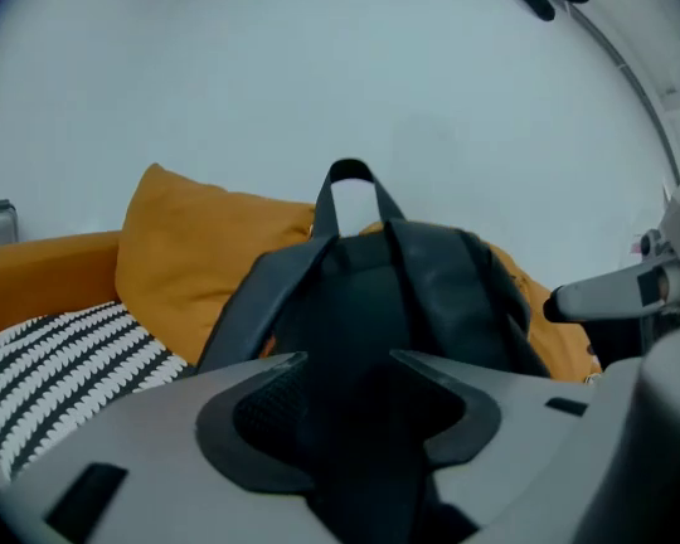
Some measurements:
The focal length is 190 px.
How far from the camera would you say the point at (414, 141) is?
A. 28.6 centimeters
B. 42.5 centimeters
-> B
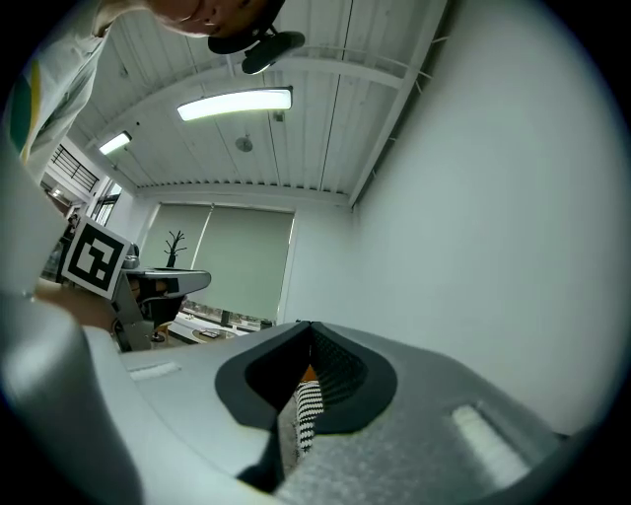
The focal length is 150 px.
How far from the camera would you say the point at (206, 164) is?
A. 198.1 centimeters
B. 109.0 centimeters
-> A
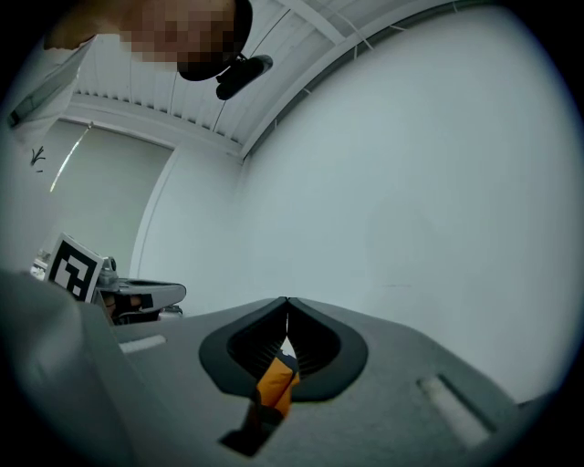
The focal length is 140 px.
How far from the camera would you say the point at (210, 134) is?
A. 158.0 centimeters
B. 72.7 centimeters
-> A
